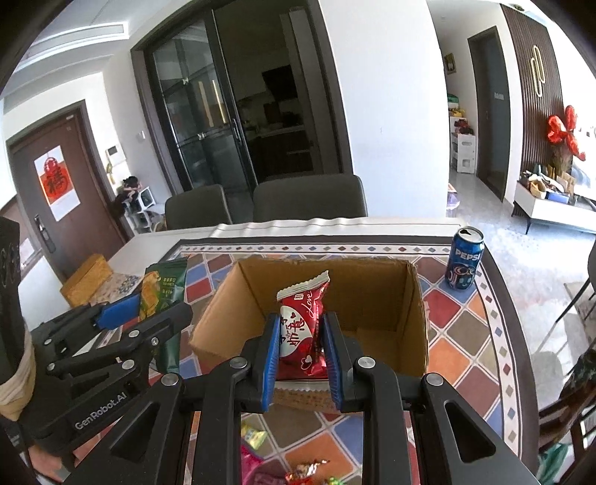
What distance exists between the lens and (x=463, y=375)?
237 mm

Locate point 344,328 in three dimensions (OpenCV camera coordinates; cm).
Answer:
(6.7, 11.2, 34.5)

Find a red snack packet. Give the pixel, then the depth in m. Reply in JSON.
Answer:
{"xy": [303, 328], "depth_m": 0.108}

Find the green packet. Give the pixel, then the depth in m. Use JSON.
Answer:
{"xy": [164, 291], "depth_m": 0.137}

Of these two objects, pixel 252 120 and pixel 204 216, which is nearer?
pixel 204 216

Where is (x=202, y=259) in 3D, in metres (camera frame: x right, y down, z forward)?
(-0.290, 0.007, 0.634)

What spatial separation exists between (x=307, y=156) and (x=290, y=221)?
280.6cm

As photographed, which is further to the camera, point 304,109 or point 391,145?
point 304,109

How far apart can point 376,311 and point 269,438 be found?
233 mm

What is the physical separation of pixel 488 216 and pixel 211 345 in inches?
98.26

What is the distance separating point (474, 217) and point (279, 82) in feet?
10.033

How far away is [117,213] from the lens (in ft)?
5.631

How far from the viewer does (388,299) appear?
11.20 inches

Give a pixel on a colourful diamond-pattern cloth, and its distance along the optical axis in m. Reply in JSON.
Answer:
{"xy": [466, 336], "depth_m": 0.285}

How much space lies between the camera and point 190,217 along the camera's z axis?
926mm

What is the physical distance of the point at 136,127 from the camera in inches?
55.02

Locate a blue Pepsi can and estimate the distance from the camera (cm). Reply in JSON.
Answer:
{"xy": [464, 259], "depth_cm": 31.9}

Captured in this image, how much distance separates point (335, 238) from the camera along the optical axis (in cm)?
58.2

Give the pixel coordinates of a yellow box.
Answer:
[86,276]

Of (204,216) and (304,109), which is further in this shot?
(304,109)

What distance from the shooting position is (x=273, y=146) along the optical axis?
3.170 metres

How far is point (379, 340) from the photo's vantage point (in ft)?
1.034
